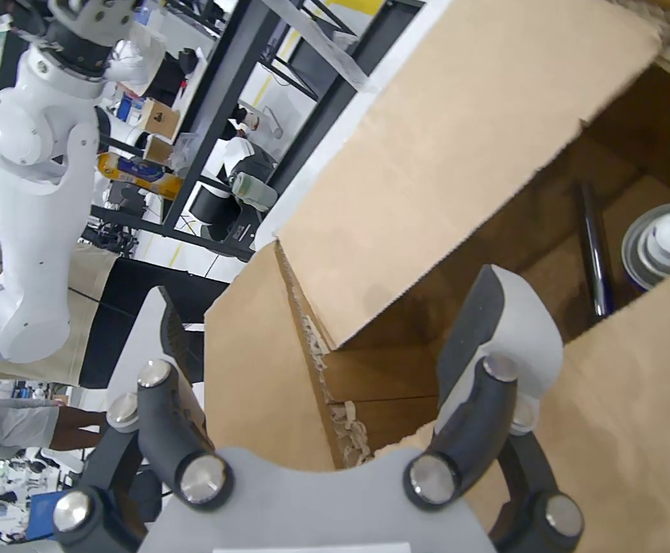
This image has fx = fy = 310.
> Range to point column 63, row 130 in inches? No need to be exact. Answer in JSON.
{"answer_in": 12}
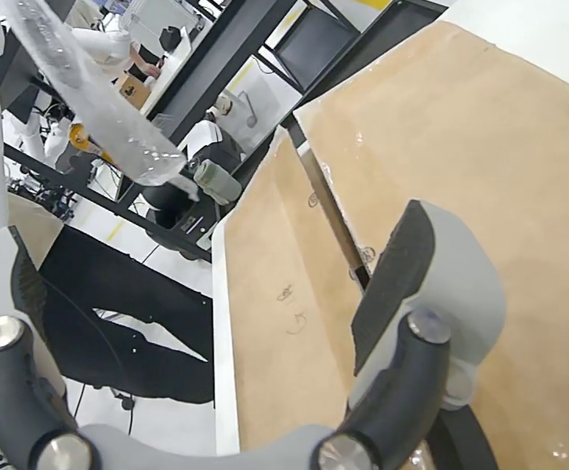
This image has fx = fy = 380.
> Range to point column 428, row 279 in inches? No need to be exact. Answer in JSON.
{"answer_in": 3}
